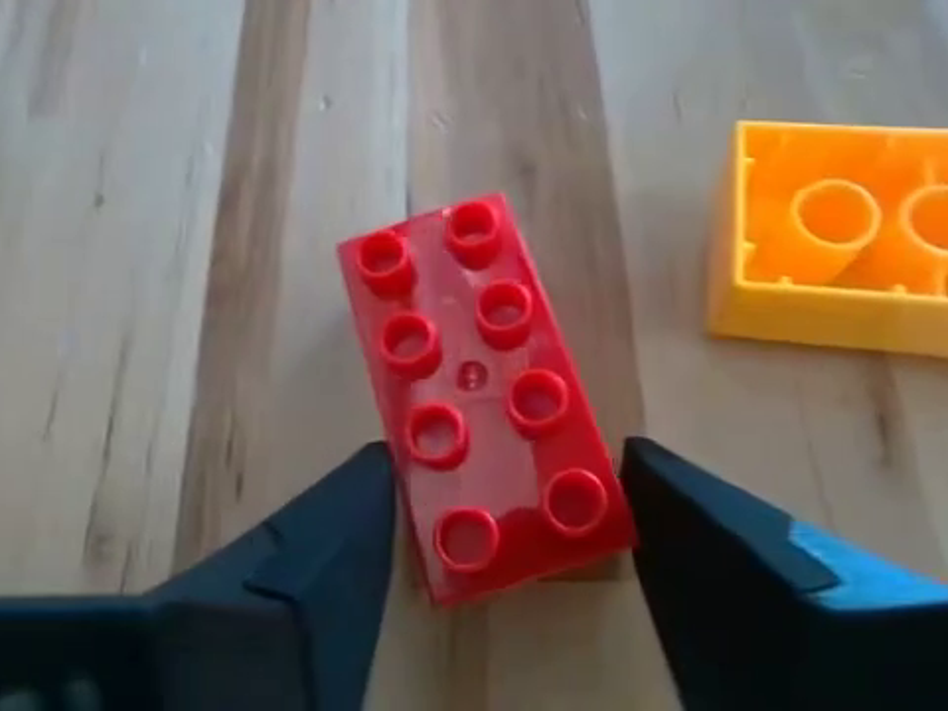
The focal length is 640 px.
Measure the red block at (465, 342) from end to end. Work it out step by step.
Real size: about 6.2 cm
Opposite edges: (426, 213), (537, 578)
Size in pixels = sqrt((537 - 426)^2 + (578 - 213)^2) = 382 px
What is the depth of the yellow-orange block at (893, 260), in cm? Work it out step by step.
Real size: about 3.6 cm
Opposite edges: (890, 350), (899, 129)
Size in pixels = sqrt((899 - 890)^2 + (350 - 129)^2) = 221 px
Distance from the camera = focal length * real size / size in pixels = 640 * 3.6 / 221 = 10.4 cm
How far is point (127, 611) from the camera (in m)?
0.04
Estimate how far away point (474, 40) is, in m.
0.15
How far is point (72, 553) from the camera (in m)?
0.12
